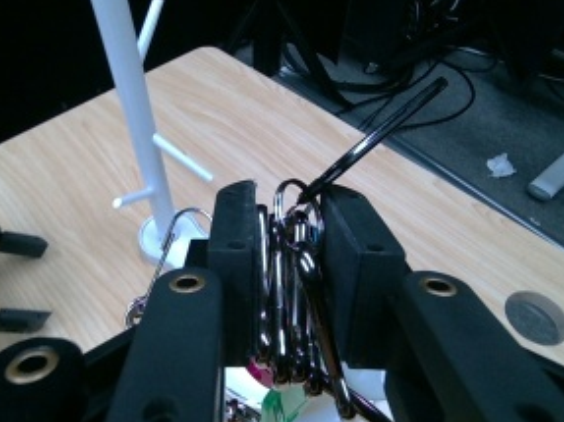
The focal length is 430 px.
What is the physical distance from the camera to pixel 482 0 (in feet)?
5.548

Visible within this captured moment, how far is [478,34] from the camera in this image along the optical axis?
5.839 ft

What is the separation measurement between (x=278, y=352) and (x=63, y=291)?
1.171 ft

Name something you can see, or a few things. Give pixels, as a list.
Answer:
- metal rings (289, 291)

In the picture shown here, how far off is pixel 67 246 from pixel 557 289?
0.457 m

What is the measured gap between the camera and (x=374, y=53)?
5.258 feet

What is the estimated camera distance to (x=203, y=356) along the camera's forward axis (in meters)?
0.057

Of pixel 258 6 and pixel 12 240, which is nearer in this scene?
pixel 12 240

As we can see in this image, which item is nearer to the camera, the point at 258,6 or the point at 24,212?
the point at 24,212

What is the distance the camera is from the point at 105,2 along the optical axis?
0.741 feet

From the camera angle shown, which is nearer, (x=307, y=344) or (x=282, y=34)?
(x=307, y=344)

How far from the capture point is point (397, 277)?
3.12 inches

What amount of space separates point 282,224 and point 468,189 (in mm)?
1343

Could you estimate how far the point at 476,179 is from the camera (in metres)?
1.356

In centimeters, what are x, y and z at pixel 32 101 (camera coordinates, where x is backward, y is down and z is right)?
(-120.7, -32.6, -74.0)

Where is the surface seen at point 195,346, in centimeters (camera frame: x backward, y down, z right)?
(-5.8, 1.9, -1.2)

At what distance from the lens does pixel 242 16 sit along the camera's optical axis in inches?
57.51

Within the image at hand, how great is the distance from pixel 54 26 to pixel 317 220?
4.286ft
